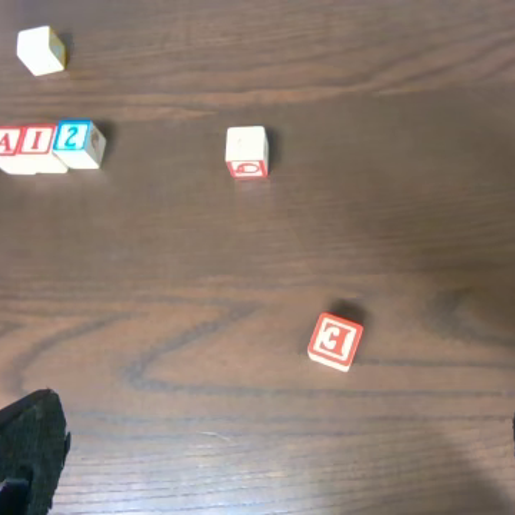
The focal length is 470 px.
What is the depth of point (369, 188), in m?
0.38
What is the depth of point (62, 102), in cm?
43.8
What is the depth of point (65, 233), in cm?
39.2
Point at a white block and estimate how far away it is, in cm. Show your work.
Pixel: (40, 49)
Opposite edges: (17, 55), (64, 46)
Span in pixels = sqrt((64 - 17)**2 + (55 - 46)**2) = 48 px
Physical span ~ 4.2 cm
Distance = focal length * physical span / span in pixels = 470 * 4.2 / 48 = 41.1 cm
